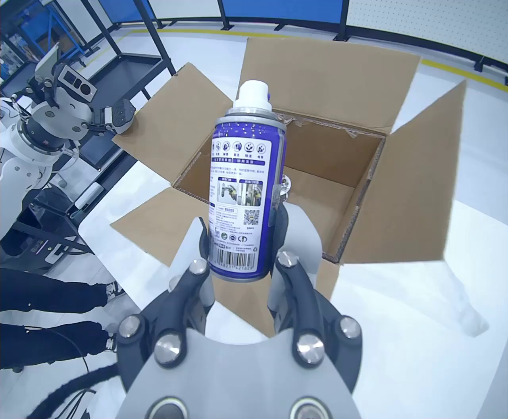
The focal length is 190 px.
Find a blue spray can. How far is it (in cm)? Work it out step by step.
Location: (244, 187)
Endpoints: (241, 282), (251, 79)
Apparent size = √((251 - 241)² + (282 - 79)²) = 203 px
Actual size ≈ 11.0 cm
Distance = focal length × actual size / apparent size = 190 × 11.0 / 203 = 10.3 cm
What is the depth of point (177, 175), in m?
0.36
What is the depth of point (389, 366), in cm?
30.3
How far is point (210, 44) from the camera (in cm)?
207.3
